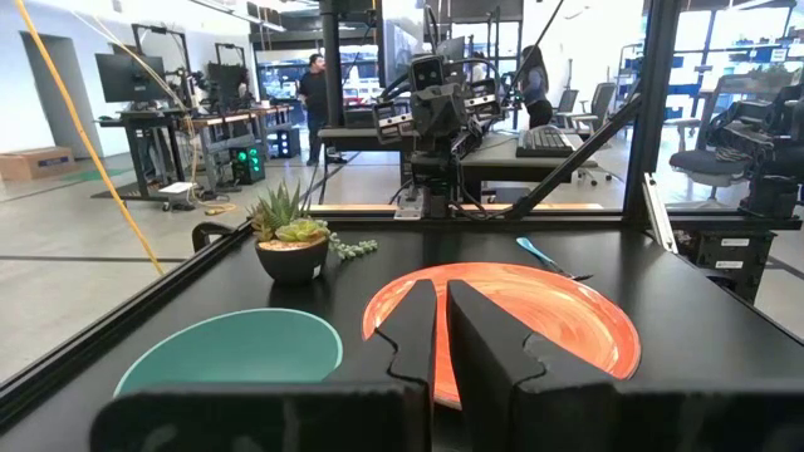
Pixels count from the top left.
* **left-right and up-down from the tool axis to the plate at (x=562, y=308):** 6.4 inches right, then 7.1 inches down
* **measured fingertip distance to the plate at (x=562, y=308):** 15.2 inches
